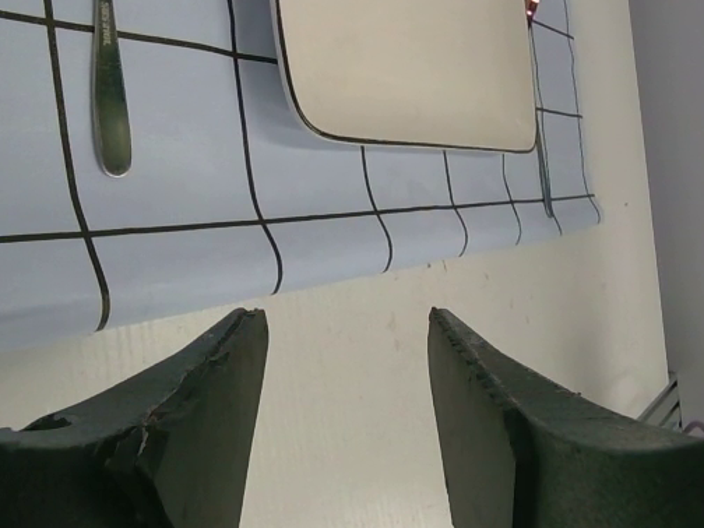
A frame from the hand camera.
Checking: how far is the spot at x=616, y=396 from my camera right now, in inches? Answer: 23.6 inches
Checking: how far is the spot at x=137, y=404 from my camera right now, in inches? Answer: 3.2 inches
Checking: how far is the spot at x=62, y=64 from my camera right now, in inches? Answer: 8.0 inches
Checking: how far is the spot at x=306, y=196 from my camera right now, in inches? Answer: 11.2 inches
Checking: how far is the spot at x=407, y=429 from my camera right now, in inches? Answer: 13.3 inches
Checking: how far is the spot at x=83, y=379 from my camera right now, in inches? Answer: 8.0 inches
